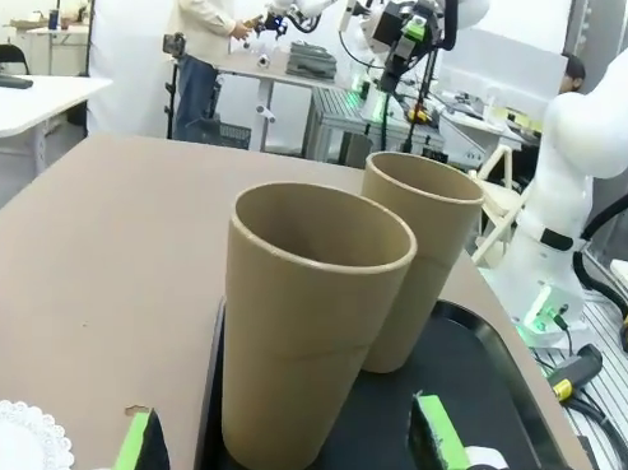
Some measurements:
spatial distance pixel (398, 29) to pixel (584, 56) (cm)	372.2
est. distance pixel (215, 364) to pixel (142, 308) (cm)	9.6
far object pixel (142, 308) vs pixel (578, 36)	pixel (578, 36)
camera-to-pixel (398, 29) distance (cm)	62.2
